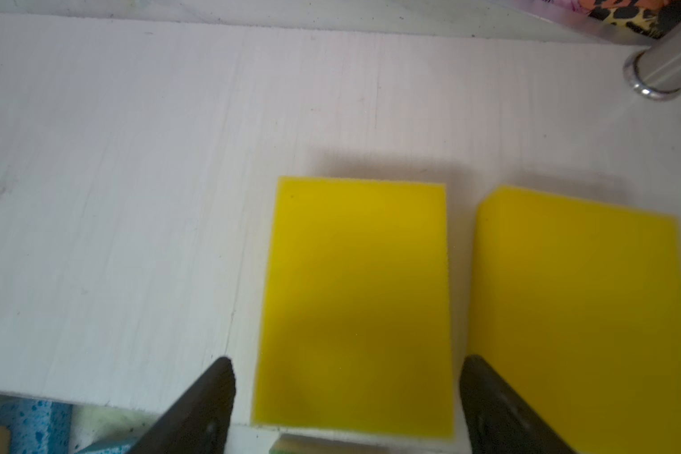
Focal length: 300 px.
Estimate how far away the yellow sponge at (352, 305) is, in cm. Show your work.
Actual size: about 6.8 cm
Edges: (264, 300), (449, 311)
Apparent size = sqrt((449 - 264)^2 + (311 - 300)^2) = 185 px
Depth = focal length * actual size / apparent size = 300 * 6.8 / 185 = 11.0 cm
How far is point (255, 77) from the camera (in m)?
0.18
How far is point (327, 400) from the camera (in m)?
0.10
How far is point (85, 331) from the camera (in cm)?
14.0
